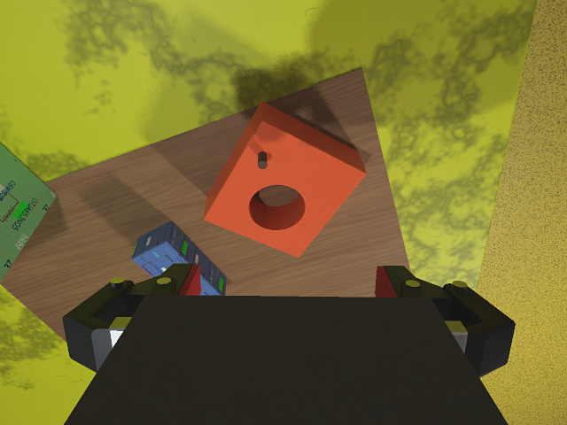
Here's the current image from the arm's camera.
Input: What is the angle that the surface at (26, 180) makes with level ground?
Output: About 90°
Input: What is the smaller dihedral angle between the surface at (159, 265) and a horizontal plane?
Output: About 0°
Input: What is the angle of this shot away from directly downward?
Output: About 37°
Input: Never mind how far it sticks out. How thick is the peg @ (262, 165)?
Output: About 0.006 metres
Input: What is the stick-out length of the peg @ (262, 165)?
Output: About 0.012 metres
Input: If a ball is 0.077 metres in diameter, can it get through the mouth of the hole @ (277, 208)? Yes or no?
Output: No
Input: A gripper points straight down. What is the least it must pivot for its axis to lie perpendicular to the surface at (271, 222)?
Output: About 90°
